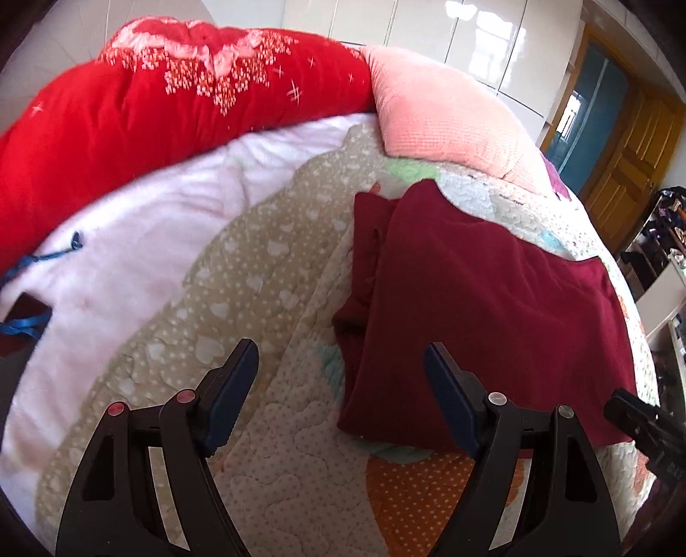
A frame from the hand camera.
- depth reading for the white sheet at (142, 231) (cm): 19.0
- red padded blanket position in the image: (162, 107)
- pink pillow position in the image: (445, 111)
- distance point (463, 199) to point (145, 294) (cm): 36.3
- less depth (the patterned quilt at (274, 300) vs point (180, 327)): point (180, 327)
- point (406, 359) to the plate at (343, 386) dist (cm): not in the image
